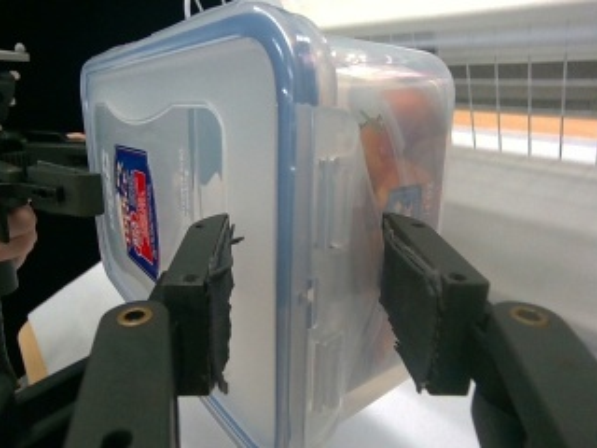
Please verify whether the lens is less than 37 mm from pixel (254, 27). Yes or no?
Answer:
no
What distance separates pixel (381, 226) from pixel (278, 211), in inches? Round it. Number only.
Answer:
1
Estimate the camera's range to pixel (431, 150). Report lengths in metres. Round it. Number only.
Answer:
0.12
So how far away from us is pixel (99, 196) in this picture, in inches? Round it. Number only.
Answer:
8
